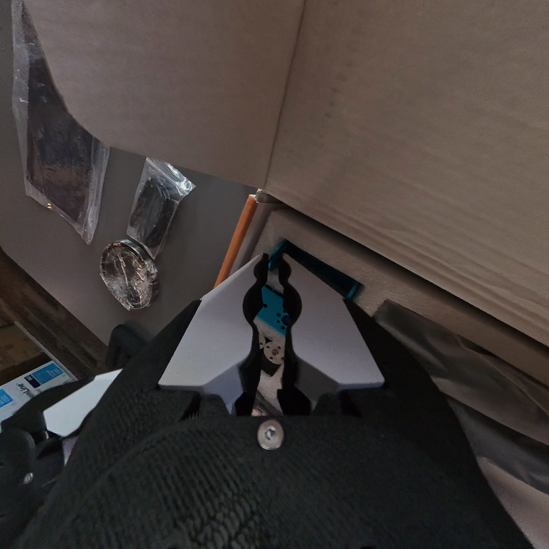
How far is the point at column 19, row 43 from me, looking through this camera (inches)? The camera is 11.0 in from the point at column 19, row 43.
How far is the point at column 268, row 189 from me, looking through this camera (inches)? The camera is 5.0 in from the point at column 268, row 189.
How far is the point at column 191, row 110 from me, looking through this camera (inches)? The camera is 2.8 in from the point at column 191, row 110.
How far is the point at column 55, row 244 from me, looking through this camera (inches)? The camera is 14.6 in from the point at column 55, row 244.
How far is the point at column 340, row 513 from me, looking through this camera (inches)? The camera is 1.6 in from the point at column 340, row 513.
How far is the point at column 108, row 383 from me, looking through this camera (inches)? The camera is 6.8 in from the point at column 108, row 383.
